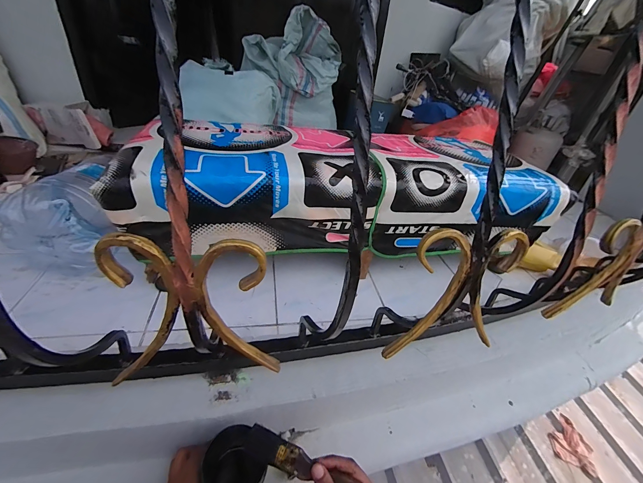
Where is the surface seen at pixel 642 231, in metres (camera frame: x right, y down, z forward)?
(0.397, -0.012, 0.360)

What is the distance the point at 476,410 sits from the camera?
2.108ft

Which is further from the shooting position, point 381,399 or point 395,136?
point 395,136

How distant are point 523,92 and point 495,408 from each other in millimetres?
1999

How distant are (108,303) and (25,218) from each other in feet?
0.855

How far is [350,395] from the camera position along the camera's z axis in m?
0.591

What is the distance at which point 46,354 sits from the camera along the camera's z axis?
0.858ft

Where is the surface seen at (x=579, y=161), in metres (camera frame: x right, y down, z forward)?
(1.489, -0.462, 1.681)

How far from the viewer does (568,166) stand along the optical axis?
1.713 m

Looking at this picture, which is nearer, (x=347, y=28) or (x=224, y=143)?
(x=224, y=143)

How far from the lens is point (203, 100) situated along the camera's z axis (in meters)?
1.207

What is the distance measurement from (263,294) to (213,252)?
62.1 centimetres

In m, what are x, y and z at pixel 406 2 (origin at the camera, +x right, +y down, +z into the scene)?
(0.458, -1.292, 1.574)

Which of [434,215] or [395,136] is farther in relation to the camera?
[395,136]

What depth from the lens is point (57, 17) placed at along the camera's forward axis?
4.370 feet

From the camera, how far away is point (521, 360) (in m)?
0.673

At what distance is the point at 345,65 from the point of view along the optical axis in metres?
1.765

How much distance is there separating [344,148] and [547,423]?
1.887m

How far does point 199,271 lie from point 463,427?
0.695 m

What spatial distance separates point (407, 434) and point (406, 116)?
5.303 feet

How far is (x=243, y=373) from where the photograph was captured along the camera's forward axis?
0.491 meters

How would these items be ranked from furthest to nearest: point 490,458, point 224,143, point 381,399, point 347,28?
point 347,28 → point 490,458 → point 224,143 → point 381,399

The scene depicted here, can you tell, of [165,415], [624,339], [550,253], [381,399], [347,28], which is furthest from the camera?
[347,28]
